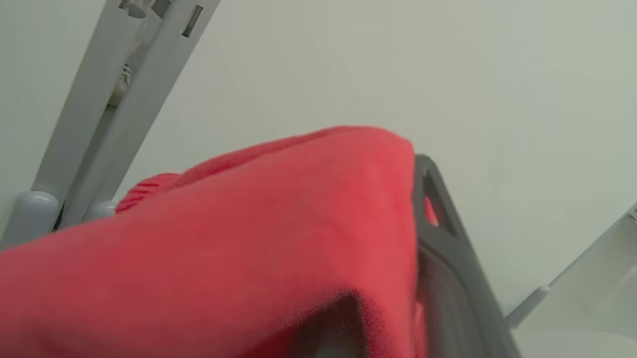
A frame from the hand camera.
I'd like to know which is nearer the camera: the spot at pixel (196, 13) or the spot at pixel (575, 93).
spot at pixel (196, 13)
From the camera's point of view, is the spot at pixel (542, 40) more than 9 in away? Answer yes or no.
Yes
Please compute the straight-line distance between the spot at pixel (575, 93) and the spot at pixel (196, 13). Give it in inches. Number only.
19.7
